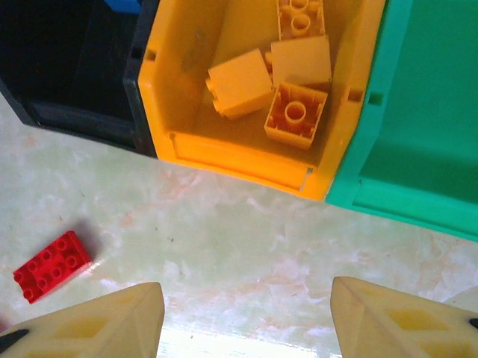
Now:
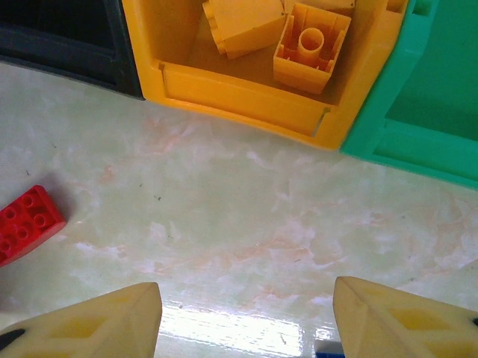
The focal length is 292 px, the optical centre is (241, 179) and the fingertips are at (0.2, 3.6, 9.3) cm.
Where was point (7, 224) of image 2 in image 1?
[44, 265]
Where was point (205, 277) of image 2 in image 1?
[212, 310]
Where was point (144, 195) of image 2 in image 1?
[159, 237]
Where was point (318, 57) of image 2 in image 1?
[302, 124]
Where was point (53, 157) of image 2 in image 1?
[82, 205]
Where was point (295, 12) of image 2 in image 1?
[281, 89]
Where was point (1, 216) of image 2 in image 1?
[39, 258]
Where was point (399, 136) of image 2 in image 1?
[373, 191]
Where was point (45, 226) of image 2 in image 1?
[75, 266]
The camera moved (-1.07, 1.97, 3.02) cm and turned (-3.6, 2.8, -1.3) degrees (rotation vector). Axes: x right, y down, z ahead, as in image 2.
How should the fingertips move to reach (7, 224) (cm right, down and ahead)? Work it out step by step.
In image 1: (44, 265)
Lens distortion: small
With the camera's turn undone = (44, 265) rotated by (3.6, -2.8, 1.3) degrees = (24, 243)
Parallax in y = 243 - 224 = 19 px
Pixels from centre = 243 - 179 = 64 px
Depth = (focal length × move down - pixels from centre × move ahead) / parallax = (292 × 1.97 - 64 × 3.02) / 19 = (575.24 - 193.28) / 19 = 381.96 / 19 = 20.1 cm
Right of the camera ≈ -16.3 cm
Down from the camera ≈ 3.2 cm
Offset = (right, down, depth) - fingertips = (-16.3, 3.2, 20.1) - (0.2, 3.6, 9.3) = (-16.5, -0.4, 10.8) cm
Between the fingers? no
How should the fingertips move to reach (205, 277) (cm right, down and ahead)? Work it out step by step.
In image 1: (212, 310)
Lens distortion: small, but the parallax is too slight for a reliable depth
Depth ≈ 20.7 cm
Right of the camera = (x - centre x) × depth / focal length = (205 - 241) × 20.7 / 292 = -2.6 cm
Down from the camera = (y - centre y) × depth / focal length = (277 - 179) × 20.7 / 292 = 6.9 cm
Offset = (right, down, depth) - fingertips = (-2.6, 6.9, 20.7) - (0.2, 3.6, 9.3) = (-2.8, 3.3, 11.4) cm
Between the fingers? no
